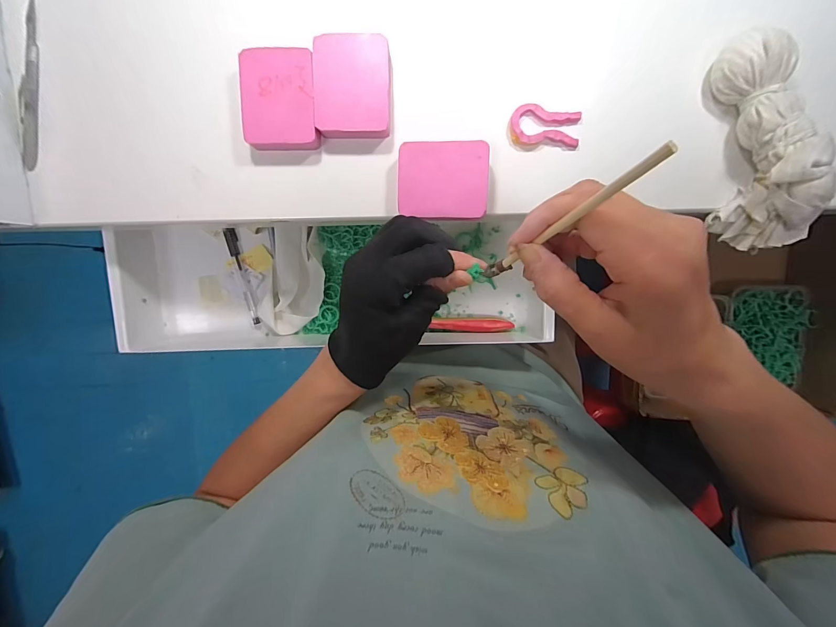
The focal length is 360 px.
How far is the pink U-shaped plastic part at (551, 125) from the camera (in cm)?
29.4
